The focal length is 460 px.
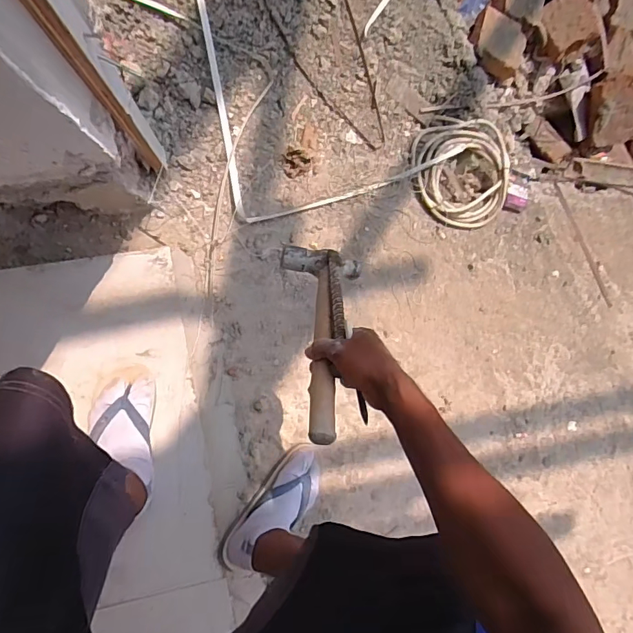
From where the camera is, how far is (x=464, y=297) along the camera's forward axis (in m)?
1.000

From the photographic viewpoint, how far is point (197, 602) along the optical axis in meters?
0.838

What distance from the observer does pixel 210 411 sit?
84.6cm

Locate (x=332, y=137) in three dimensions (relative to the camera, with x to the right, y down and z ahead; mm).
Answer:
(32, -346, 891)

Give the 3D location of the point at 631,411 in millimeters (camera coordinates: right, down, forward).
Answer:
(801, 242, 1175)

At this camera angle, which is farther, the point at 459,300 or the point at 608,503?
the point at 608,503

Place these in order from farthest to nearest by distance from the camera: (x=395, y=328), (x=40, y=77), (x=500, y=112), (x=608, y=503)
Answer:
(x=608, y=503), (x=500, y=112), (x=395, y=328), (x=40, y=77)

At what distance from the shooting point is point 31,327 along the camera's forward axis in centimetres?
76.1

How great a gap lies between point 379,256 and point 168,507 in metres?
0.617

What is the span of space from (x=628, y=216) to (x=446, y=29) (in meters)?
0.632

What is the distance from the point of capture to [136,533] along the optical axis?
81.8 centimetres

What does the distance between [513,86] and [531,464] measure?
0.873 m

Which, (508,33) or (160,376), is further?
(508,33)

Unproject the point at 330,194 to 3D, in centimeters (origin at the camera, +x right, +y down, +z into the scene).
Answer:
(2.7, -23.7, 89.6)

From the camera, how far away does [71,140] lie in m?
0.453

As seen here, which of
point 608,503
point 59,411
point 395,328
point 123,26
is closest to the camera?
point 59,411

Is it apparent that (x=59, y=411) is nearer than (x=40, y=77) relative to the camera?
No

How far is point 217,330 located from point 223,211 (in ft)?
0.708

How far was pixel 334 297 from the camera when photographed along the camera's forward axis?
60.6 centimetres

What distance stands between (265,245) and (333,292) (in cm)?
30.2

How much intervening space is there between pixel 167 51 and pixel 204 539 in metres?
0.854

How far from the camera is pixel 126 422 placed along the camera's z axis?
2.472 feet

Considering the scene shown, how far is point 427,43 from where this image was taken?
94.4cm
